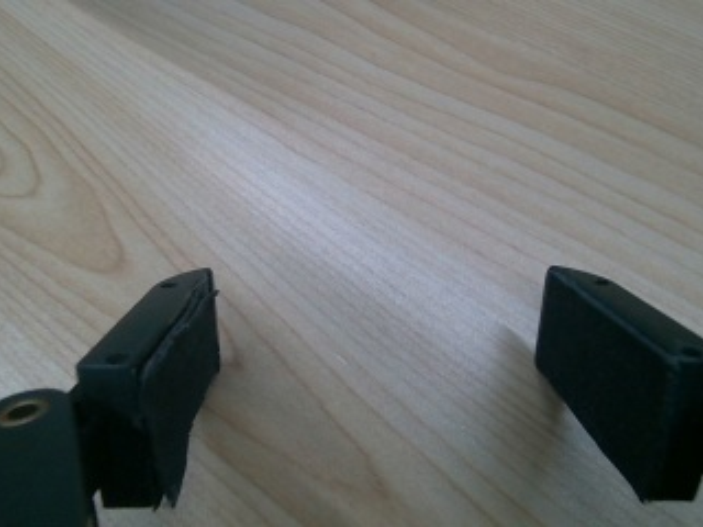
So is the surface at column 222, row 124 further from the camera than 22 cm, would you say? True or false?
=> false
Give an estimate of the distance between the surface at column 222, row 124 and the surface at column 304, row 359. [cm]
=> 7.7 cm
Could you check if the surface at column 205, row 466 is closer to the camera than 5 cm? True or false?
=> false
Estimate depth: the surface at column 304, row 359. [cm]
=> 10.7 cm
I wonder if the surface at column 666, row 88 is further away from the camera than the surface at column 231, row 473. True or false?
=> true
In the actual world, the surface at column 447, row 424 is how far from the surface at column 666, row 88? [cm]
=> 13.1 cm
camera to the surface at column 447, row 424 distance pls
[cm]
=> 10.1 cm
